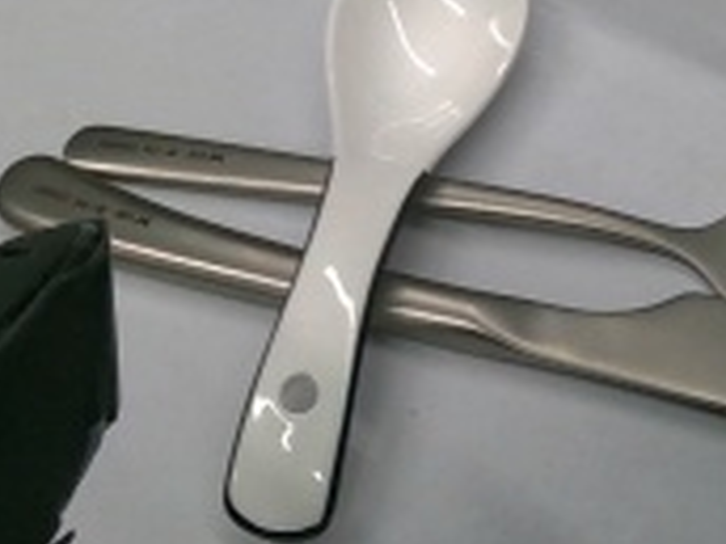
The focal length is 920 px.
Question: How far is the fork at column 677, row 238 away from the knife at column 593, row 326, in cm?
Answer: Approx. 2.6 centimetres.

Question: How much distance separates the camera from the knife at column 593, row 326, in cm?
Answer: Approx. 15.5 centimetres.

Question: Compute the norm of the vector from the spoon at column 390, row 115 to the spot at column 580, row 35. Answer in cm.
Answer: Approx. 5.5 centimetres.

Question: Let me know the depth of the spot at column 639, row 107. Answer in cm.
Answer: Approx. 18.7 centimetres.

